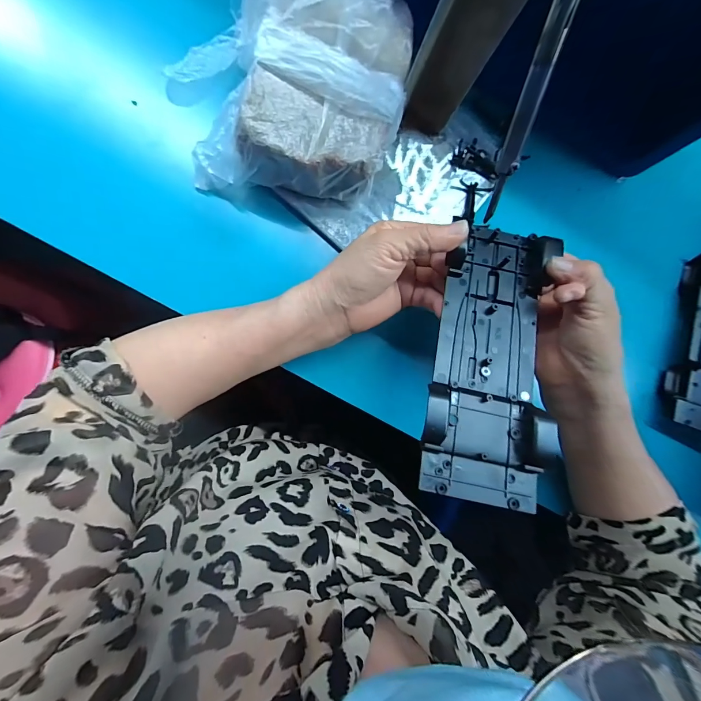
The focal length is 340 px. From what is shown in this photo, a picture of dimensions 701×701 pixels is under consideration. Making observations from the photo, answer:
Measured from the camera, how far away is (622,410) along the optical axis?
25.7cm

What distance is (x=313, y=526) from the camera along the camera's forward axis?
10.32 inches

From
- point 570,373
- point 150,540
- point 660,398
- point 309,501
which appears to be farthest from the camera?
point 660,398

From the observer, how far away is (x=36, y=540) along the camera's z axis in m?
0.165

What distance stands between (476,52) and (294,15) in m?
0.138

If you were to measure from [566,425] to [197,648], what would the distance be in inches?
11.38

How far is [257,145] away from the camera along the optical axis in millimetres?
261

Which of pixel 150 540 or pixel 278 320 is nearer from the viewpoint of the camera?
pixel 150 540

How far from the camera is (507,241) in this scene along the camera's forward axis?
26.1cm

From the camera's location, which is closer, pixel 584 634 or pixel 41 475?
pixel 41 475

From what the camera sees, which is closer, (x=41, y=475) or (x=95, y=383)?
(x=41, y=475)

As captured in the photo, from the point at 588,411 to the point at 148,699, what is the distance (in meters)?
0.309

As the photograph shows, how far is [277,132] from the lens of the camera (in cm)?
25.9

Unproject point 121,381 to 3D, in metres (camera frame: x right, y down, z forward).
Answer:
(-0.156, 0.021, 0.230)

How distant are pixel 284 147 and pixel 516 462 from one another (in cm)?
27.7

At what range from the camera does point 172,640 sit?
16.3cm

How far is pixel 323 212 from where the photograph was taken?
31.9 cm

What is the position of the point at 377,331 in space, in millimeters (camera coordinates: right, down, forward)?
(26, -19, 326)

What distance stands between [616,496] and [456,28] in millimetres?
393

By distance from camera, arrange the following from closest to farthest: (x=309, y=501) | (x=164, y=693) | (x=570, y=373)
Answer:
(x=164, y=693)
(x=570, y=373)
(x=309, y=501)

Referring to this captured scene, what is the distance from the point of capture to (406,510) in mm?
316

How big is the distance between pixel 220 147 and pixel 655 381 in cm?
50.6

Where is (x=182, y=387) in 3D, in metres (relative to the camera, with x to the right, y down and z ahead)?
(-0.122, 0.027, 0.246)
